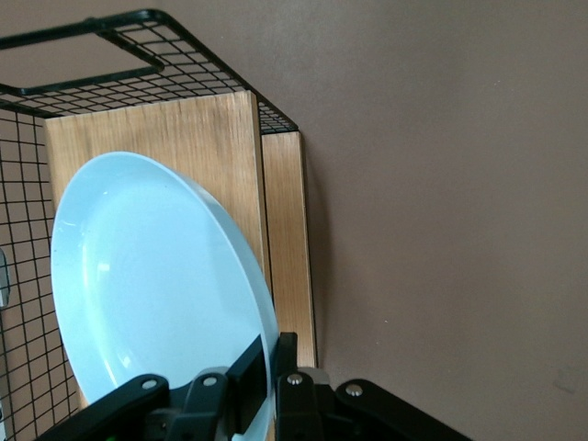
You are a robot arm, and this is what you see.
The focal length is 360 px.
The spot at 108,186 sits 18.4 cm from the camera.
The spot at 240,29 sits 37.0 cm from the camera.
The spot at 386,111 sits 34.9 cm from the camera.
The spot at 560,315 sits 33.2 cm from the camera.
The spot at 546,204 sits 32.8 cm from the camera.
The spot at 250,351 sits 13.8 cm from the camera.
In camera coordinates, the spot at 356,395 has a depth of 10.6 cm.
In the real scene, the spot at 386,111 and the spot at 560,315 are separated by 25.5 cm, point to point.
